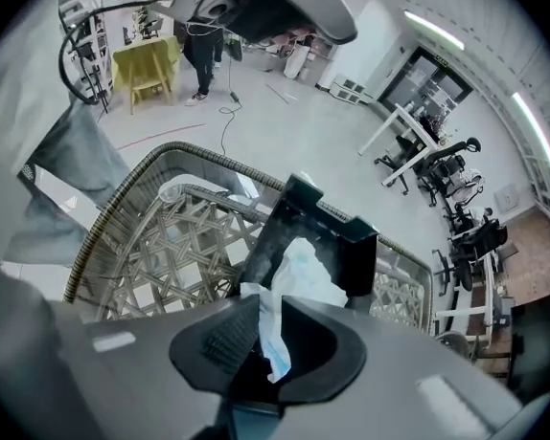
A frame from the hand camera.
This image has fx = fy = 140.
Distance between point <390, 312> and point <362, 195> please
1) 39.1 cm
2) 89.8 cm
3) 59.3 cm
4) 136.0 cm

4

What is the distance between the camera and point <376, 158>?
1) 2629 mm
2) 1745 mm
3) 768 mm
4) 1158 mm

2

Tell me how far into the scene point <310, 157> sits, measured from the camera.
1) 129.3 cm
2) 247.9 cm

1

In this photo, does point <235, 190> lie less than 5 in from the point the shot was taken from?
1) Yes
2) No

2

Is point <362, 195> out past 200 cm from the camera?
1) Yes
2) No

2

